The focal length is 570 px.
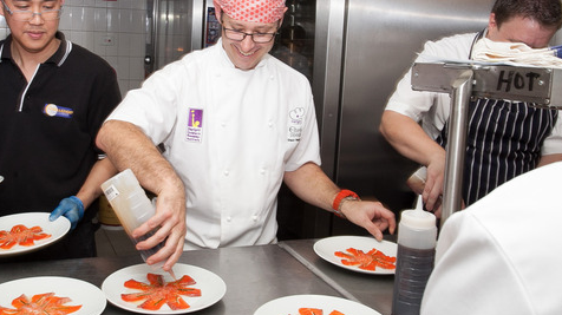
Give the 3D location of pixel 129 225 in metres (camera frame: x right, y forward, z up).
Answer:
(-0.33, 1.22, -0.15)

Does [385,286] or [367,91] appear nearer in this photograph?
[385,286]

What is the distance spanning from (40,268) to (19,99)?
0.97 m

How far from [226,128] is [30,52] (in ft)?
3.04

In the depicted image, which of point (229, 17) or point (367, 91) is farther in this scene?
point (367, 91)

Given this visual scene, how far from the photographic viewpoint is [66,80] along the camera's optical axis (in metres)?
2.25

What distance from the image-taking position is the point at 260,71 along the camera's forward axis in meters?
2.08

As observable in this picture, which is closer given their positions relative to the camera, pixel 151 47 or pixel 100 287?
pixel 100 287

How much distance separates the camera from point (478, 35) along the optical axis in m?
2.58

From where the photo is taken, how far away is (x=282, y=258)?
5.55ft

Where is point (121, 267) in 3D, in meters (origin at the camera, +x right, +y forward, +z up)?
(-0.44, 1.53, -0.30)

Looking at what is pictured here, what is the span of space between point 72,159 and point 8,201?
1.00 feet

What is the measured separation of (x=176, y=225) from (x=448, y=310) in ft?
2.78

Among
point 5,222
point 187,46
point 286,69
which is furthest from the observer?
point 187,46

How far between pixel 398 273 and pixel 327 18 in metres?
1.48

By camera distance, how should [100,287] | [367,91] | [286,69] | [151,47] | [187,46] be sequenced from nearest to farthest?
[100,287]
[286,69]
[367,91]
[187,46]
[151,47]

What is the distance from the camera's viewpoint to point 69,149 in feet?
7.30

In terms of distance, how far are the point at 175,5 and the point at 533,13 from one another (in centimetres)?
277

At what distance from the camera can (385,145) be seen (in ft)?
9.06

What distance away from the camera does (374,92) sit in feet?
8.79

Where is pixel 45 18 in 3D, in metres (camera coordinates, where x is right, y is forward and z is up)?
(-0.92, 2.13, 0.55)

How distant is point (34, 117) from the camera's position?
2173 mm

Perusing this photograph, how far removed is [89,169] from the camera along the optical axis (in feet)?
7.56
